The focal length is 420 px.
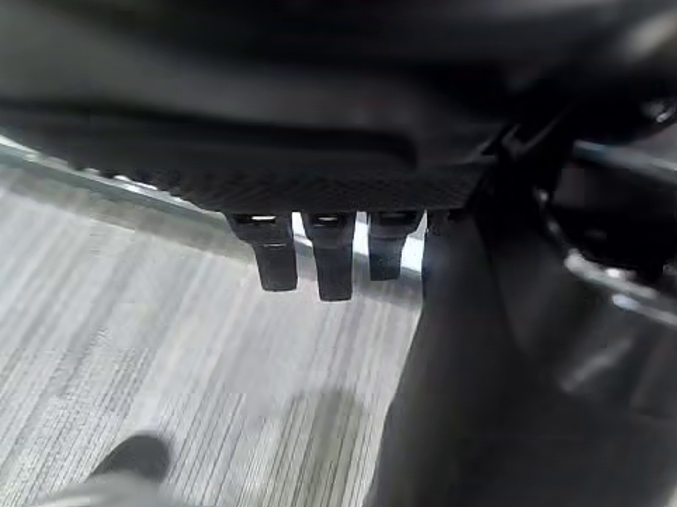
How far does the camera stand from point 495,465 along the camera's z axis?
0.064 meters

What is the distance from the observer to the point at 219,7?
5.1 cm

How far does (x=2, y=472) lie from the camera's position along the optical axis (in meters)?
0.527

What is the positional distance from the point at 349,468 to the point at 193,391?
0.757 feet

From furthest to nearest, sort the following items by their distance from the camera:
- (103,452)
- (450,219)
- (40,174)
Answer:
1. (40,174)
2. (103,452)
3. (450,219)

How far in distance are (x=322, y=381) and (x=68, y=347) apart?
0.334 meters

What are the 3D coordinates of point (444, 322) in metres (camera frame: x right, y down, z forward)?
(0.018, 0.012, 0.069)

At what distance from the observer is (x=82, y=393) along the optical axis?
571 mm

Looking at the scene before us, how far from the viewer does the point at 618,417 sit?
51mm

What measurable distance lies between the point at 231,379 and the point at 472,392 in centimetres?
57.8

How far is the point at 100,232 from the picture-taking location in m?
0.654

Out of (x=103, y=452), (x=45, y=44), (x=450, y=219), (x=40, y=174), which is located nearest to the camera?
(x=45, y=44)

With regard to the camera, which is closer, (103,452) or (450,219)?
(450,219)

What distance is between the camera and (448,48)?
5.1 cm

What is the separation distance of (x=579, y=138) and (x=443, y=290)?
1.21 inches

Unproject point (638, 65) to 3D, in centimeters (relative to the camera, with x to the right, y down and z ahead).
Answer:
(3.8, -2.4, 5.0)

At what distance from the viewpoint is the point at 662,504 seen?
0.058 meters

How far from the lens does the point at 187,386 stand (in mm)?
586

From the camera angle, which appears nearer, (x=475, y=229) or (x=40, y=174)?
(x=475, y=229)

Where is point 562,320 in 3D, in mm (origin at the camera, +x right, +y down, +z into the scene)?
(28, 8, 51)

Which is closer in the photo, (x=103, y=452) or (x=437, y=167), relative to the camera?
(x=437, y=167)

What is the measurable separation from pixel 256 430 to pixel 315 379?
0.098 metres
